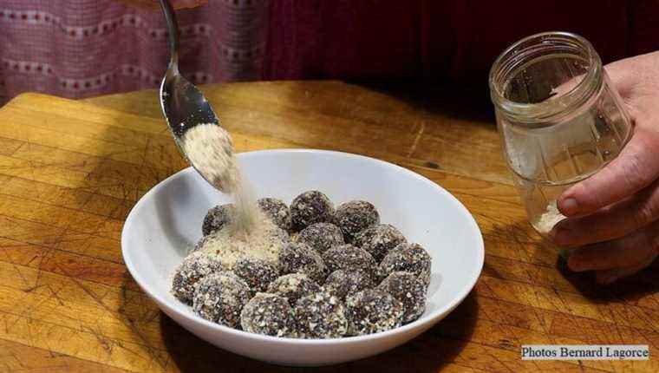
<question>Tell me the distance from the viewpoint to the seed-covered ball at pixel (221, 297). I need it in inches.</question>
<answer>Around 24.4 inches.</answer>
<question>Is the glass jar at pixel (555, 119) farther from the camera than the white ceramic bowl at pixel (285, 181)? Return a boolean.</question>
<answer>False</answer>
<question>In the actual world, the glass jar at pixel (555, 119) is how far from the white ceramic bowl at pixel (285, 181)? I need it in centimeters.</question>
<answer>Around 19.7 centimeters.</answer>
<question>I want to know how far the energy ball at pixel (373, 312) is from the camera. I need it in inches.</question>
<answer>Around 24.3 inches.</answer>
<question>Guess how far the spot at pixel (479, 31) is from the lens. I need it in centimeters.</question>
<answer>Around 87.6 centimeters.</answer>
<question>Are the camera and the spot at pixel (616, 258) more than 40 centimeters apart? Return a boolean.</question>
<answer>True</answer>
